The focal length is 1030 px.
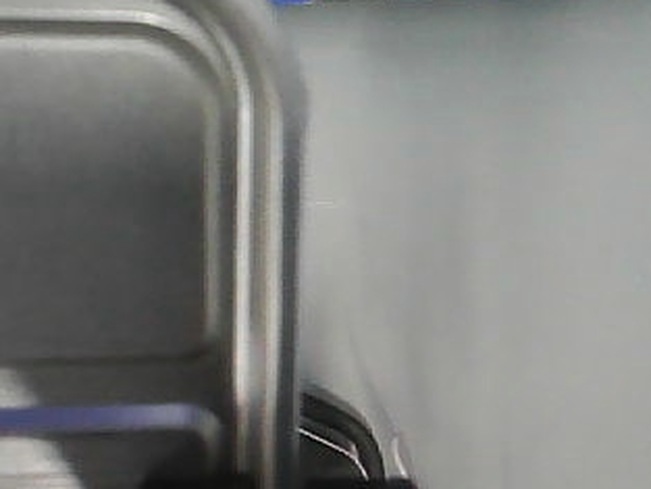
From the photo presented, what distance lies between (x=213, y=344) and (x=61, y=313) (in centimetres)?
1.8

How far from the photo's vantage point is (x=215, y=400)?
122 mm

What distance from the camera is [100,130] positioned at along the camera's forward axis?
0.372 feet

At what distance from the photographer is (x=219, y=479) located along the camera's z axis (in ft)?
0.360

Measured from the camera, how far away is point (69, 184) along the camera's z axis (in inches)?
4.52

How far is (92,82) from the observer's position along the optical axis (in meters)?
0.112

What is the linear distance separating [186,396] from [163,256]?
17 millimetres

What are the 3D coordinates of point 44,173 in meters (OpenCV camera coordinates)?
(-0.031, -0.008, 0.114)

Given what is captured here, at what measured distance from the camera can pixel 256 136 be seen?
11.4 cm

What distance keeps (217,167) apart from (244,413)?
29mm

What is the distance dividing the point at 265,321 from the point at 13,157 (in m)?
0.034

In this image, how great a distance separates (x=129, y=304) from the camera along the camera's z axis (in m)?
0.121

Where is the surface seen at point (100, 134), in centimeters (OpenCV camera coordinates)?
(-2.5, -1.2, 11.4)

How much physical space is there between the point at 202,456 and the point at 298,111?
0.139 feet

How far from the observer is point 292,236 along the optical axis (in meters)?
0.116

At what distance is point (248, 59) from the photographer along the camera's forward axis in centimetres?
11.0

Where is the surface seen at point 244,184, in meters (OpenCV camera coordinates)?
(-0.009, -0.007, 0.116)
